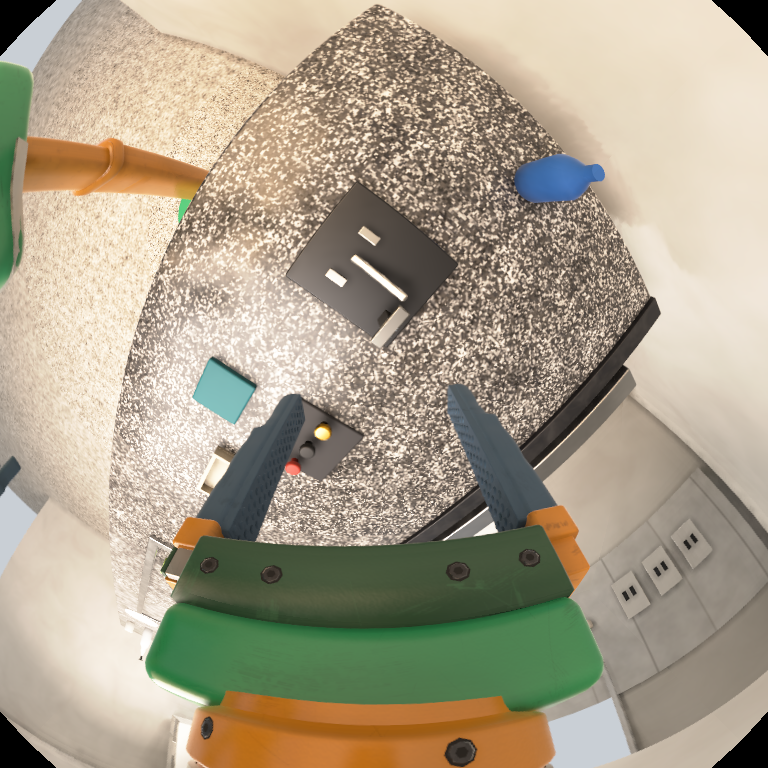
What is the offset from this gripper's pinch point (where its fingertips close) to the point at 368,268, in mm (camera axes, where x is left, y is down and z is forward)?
(15, -157, 198)

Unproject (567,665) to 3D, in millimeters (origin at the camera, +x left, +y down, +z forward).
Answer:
(-28, 44, 26)

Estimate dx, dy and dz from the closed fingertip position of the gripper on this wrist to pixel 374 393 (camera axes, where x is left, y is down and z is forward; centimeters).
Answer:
(1.0, 0.5, 31.3)

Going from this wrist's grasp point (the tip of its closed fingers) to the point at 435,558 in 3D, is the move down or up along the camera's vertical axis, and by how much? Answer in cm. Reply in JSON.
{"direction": "down", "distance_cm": 2.4}

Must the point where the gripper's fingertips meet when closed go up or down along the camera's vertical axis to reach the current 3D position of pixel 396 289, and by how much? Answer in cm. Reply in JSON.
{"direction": "up", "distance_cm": 12.8}

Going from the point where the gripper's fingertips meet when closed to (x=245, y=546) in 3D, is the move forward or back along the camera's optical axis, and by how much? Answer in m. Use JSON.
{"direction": "back", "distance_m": 0.112}

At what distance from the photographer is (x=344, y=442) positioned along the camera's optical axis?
511 mm

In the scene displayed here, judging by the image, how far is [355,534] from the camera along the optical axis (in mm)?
654

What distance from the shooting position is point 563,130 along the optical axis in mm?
355

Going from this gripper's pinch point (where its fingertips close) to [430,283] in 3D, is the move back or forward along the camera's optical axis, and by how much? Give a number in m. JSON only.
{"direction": "forward", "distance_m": 0.231}

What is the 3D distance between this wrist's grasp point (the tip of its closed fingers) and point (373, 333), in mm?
271

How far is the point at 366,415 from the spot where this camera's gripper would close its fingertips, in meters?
0.34

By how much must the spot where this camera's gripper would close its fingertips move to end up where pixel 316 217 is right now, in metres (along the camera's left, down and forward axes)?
(0.083, -0.229, 0.183)

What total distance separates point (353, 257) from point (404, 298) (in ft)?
0.28

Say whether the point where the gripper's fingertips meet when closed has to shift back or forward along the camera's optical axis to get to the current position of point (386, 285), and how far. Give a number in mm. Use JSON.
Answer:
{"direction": "forward", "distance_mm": 200}

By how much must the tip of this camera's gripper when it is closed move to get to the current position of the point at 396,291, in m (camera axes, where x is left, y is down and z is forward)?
(-0.021, -0.126, 0.200)

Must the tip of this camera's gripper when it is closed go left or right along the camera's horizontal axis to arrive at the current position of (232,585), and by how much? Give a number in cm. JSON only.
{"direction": "left", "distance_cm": 2.5}

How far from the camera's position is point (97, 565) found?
1.82 metres
